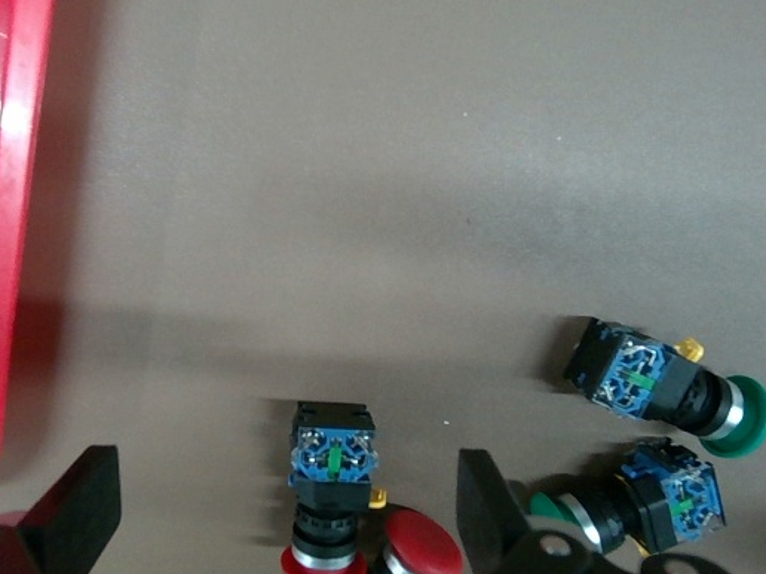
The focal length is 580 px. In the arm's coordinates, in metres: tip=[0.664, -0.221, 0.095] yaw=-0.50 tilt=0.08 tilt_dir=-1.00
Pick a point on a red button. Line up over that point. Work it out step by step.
Red button: at (425, 548)
Where the gripper would land: (287, 375)
Gap right in the image ≈ 0.058 m
Gap up in the image ≈ -0.075 m
Image right, in the arm's axes = (cos(yaw), sin(yaw)) = (cos(-0.50), sin(-0.50)) = (0.878, -0.479)
Image up, in the arm's axes = (-sin(yaw), cos(yaw)) = (0.479, 0.878)
Move = gap right × image right + gap up × image up = 0.058 × (0.878, -0.479) + (-0.075) × (0.479, 0.878) = (0.015, -0.094) m
Goal = tip + move = (0.664, -0.221) + (0.015, -0.094) = (0.679, -0.315) m
Distance to move = √(0.015² + (-0.094)²) = 0.095 m
Lined up to begin with (within 0.02 m)? 0.095 ≥ 0.02, so no
